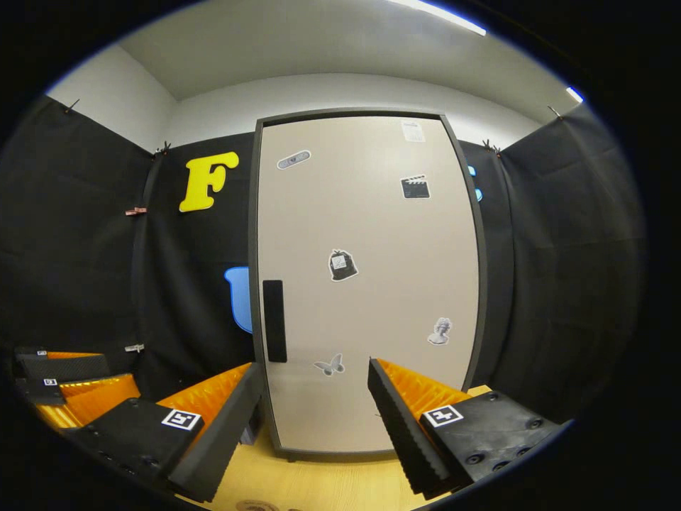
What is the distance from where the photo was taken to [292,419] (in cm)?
30.3

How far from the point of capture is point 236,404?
81 millimetres

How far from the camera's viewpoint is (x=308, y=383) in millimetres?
312

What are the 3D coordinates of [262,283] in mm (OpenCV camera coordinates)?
(-120, 50, 339)

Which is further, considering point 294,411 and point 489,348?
point 489,348

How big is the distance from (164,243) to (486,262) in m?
1.085

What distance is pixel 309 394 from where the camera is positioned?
0.309m

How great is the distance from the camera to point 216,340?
0.740 metres

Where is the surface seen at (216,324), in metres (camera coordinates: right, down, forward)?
(-0.470, 0.305, 0.748)

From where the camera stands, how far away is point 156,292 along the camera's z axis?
735 mm

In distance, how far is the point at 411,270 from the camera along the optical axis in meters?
0.318

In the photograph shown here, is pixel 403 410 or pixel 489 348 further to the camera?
pixel 489 348

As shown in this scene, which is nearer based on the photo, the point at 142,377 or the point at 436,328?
the point at 436,328

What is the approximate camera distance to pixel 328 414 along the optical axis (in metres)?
0.302

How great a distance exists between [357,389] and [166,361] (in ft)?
3.055

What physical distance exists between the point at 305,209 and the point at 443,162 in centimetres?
24.7

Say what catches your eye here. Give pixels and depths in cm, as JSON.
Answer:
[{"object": "shared cabinet door", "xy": [365, 277], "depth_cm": 32.4}]

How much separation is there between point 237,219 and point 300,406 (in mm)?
750
